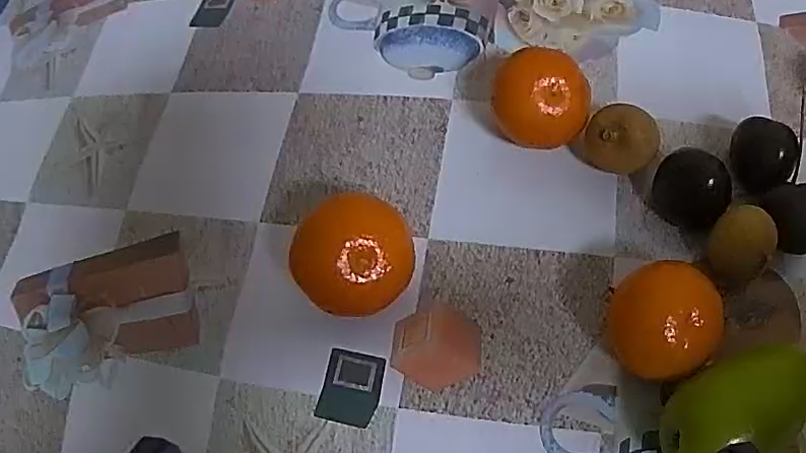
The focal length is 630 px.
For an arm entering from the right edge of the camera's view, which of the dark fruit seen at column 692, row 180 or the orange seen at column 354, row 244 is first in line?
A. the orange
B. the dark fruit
B. the dark fruit
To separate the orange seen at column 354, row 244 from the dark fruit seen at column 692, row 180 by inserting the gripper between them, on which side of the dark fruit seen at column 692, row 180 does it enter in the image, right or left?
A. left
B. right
A. left
